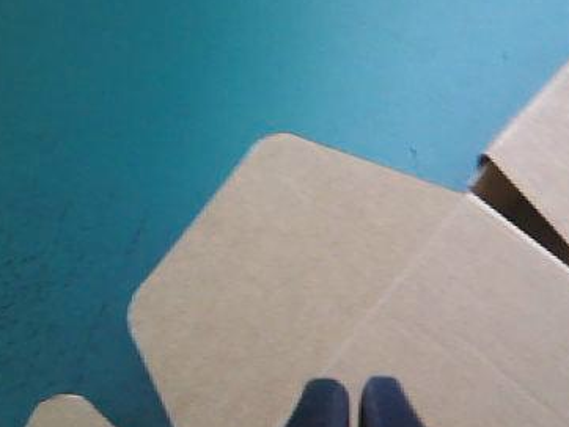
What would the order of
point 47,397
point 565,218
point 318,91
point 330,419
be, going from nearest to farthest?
point 330,419 < point 565,218 < point 47,397 < point 318,91

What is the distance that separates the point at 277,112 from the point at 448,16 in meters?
0.128

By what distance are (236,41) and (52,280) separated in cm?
19.0

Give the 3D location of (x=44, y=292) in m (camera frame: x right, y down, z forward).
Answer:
(-0.134, 0.045, 0.449)

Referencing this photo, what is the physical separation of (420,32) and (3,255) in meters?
0.287

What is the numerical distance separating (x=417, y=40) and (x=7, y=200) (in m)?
0.270

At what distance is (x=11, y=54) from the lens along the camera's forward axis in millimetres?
532

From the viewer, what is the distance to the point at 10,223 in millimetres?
473

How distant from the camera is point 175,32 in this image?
52.3 cm

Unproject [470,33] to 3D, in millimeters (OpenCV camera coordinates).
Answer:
(118, -114, 489)

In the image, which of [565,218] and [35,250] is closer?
[565,218]

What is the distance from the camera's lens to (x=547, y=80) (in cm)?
46.5

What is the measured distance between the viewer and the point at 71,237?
1.519 feet

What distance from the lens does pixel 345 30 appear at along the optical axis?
1.655ft

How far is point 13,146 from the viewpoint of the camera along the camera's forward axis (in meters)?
0.498

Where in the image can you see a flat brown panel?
(546, 361)

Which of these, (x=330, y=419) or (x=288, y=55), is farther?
(x=288, y=55)

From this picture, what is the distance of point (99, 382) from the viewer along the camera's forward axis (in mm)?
419
